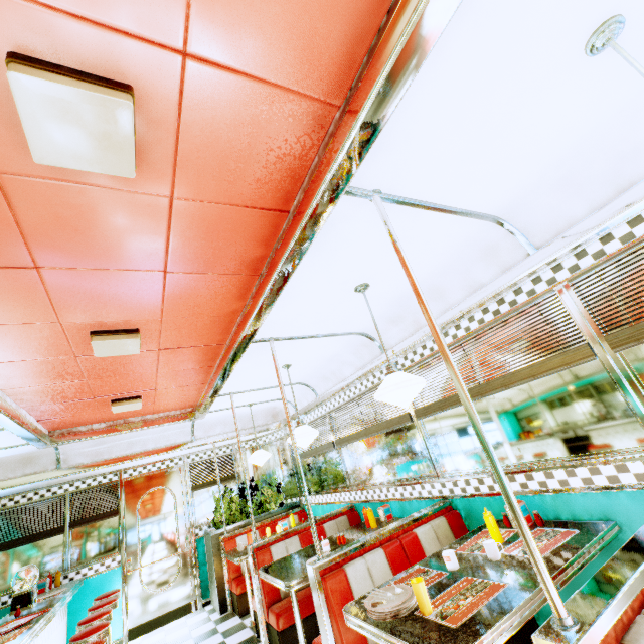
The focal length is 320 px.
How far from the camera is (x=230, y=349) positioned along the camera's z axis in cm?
326

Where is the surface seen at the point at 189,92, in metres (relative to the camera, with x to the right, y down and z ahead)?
(-0.51, -0.89, 1.24)

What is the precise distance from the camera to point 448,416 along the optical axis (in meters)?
3.42

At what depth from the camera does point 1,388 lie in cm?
304

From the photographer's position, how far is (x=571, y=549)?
2.01 metres

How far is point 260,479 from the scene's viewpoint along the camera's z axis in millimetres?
7277

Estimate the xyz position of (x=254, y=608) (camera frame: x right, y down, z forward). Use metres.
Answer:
(-0.89, 3.75, 4.22)

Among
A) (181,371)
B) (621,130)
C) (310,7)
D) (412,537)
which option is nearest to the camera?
(310,7)

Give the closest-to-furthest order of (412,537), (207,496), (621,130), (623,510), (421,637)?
(421,637)
(621,130)
(623,510)
(412,537)
(207,496)

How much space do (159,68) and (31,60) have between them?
0.38 metres

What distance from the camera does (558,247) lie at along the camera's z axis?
2324 mm

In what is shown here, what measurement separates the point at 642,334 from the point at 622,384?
364 millimetres

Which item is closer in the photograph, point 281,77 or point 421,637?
point 281,77

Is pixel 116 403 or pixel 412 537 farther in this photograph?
pixel 116 403

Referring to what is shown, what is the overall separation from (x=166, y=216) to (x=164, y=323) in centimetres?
129

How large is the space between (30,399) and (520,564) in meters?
4.66

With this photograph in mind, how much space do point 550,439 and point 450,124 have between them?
246 centimetres

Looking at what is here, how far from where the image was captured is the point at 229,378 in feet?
14.2

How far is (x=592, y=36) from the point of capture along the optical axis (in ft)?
4.47

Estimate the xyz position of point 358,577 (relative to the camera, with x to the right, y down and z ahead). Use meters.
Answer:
(0.30, 2.06, 2.60)

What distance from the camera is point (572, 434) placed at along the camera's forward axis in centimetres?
245

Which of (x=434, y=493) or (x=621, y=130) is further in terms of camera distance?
(x=434, y=493)

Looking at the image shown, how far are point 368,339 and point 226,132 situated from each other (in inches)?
121
